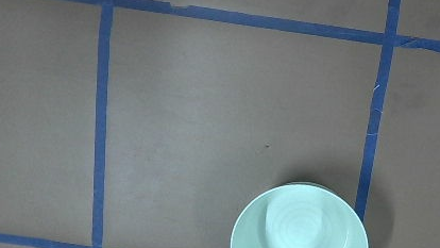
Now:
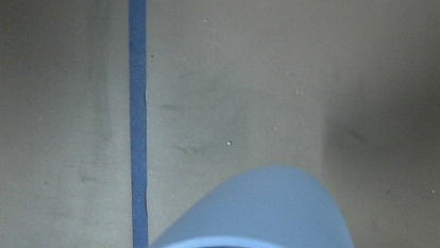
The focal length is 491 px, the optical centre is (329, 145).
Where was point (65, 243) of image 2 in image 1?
[335, 2]
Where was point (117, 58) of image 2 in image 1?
out of view
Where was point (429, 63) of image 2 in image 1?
out of view
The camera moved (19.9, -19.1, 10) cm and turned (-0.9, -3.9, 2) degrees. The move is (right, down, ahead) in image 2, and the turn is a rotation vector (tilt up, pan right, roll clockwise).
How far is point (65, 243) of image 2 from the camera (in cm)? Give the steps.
In image 1: (335, 2)
Lens distortion: small
With the camera's turn undone = (335, 2) rotated by (0.9, 3.9, -2) degrees = (363, -8)
Disparity in x = 363 - 65 = 298 px
Pixels from centre = 363 - 329 = 34 px
Depth = (focal length · move right - pixels from centre · move ahead) / disparity = (491 · 19.9 - 34 · 10) / 298 = (9770.9 - 340) / 298 = 9430.9 / 298 = 31.6 cm
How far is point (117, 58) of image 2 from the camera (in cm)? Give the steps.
In image 1: out of view, so can't triangulate
Depth ≈ 28.1 cm
